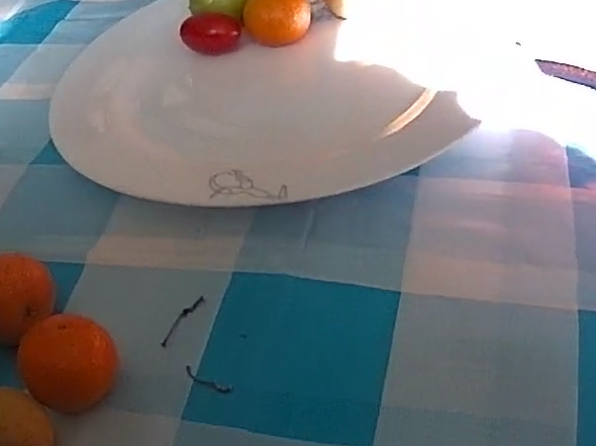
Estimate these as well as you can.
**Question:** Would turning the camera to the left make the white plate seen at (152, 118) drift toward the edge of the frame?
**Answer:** no

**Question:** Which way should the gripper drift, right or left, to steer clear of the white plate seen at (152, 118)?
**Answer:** right

